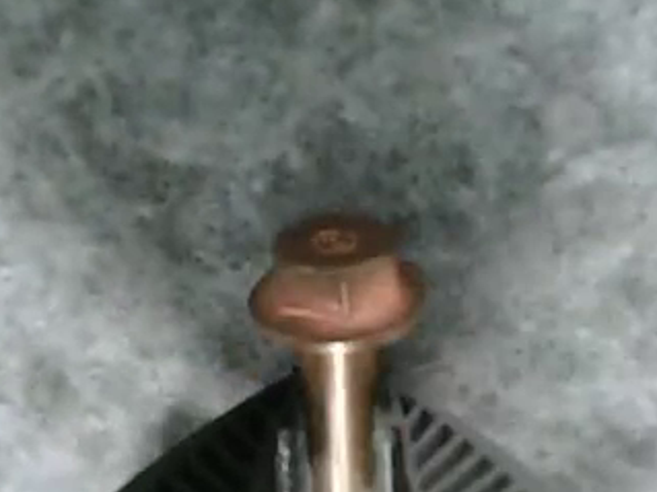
the surface at [264, 396] z-depth: 4.6 in
the surface at [295, 149]–the surface at [153, 155] distance: 0.7 in
estimated depth of the surface at [81, 270]: 4.5 in
the surface at [116, 239] camera distance: 4.4 in
the surface at [81, 270] → the surface at [17, 377] length: 0.7 in
the surface at [87, 474] range from camera: 4.9 in
the surface at [153, 155] depth (from camera): 4.3 in
the surface at [295, 149] z-depth: 4.3 in
